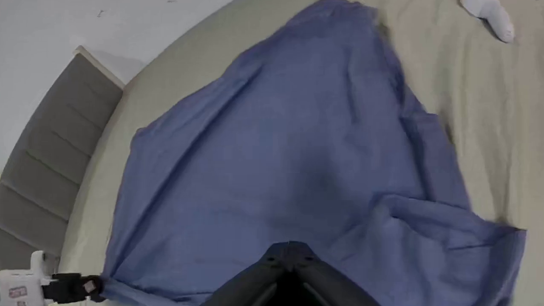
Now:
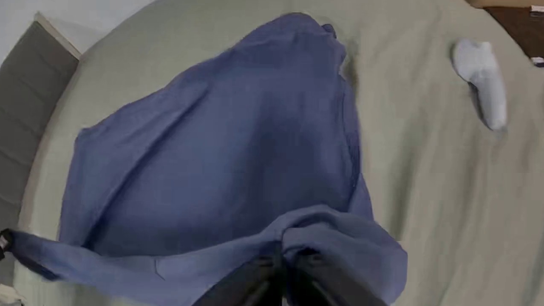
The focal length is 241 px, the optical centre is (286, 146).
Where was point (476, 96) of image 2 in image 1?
[487, 24]
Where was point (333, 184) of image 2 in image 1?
[387, 103]
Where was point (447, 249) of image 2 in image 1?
[502, 131]
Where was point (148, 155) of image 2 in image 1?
[211, 129]
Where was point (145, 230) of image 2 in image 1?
[211, 187]
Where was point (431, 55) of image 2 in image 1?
[443, 7]
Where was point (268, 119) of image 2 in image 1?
[321, 72]
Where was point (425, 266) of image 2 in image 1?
[487, 148]
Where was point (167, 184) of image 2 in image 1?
[232, 145]
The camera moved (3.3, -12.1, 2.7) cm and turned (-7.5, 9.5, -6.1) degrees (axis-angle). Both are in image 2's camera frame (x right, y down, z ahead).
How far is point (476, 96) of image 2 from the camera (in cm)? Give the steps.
Same point in image 1: (487, 24)
Lens distortion: too large to triangulate
Estimated depth ~ 24.7 cm
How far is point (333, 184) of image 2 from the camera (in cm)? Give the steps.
Same point in image 1: (387, 103)
Lens distortion: too large to triangulate
Estimated depth ~ 26.2 cm
